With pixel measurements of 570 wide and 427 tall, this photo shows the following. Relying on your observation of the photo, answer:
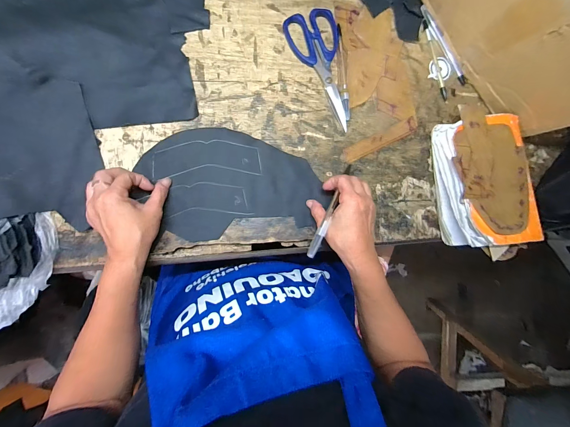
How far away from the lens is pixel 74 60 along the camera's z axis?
1.102 feet

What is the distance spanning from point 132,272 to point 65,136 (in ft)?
0.66

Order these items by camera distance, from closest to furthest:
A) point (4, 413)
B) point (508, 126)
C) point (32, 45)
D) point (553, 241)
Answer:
point (32, 45) < point (508, 126) < point (4, 413) < point (553, 241)

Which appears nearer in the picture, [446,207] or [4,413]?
[446,207]

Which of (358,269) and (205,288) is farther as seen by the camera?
(205,288)

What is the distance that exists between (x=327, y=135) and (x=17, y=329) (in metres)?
1.11

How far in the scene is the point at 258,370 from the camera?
231 millimetres

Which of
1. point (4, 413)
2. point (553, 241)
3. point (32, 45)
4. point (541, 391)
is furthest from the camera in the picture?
point (553, 241)

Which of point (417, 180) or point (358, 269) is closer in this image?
point (358, 269)

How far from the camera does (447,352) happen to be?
40.72 inches

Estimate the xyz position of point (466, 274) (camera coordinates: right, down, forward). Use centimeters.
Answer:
(85.9, 28.9, 122.9)

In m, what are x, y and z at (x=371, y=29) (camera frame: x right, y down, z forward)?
(0.139, -0.299, 0.419)

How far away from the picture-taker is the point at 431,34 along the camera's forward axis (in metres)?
0.44

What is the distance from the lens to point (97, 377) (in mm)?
291

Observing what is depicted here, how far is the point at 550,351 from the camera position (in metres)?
1.34

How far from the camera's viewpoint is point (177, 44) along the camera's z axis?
37.2 centimetres

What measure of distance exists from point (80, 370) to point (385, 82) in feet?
1.86

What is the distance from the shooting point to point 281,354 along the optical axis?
245 millimetres

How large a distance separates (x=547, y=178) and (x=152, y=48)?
67.5 centimetres

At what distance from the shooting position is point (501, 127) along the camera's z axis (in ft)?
1.30

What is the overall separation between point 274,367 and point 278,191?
0.23m

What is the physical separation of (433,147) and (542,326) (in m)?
1.59

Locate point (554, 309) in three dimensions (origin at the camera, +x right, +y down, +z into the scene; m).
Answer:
(1.370, 0.487, 1.316)
